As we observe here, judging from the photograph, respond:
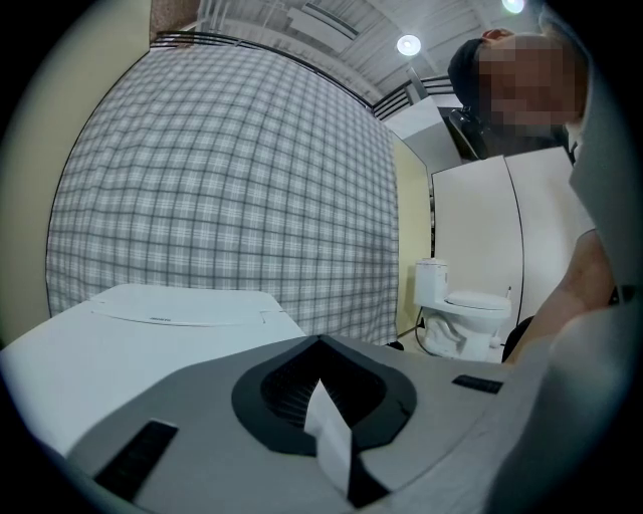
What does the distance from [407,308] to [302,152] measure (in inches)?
49.35

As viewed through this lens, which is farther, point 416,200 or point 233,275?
point 416,200

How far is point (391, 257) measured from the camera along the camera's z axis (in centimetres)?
92.9

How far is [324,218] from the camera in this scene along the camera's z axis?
628mm

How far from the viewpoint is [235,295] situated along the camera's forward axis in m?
0.337

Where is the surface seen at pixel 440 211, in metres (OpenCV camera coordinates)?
(1.311, -0.482, 1.406)

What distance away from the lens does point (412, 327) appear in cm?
114.8

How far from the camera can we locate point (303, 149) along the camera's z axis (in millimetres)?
571

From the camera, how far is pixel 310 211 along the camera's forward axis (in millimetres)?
591

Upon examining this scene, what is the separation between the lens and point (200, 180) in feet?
1.199

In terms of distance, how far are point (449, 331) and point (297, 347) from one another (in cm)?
120.0

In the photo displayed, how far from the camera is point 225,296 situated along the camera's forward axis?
315 mm

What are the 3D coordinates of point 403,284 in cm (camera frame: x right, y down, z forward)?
(59.2, 22.2, 102.6)

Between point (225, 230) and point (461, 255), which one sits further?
point (461, 255)

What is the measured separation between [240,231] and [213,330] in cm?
33.6

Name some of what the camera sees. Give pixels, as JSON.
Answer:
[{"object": "lid", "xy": [151, 322]}]

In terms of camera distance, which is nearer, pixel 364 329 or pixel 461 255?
pixel 364 329

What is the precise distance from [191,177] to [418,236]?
1.503m
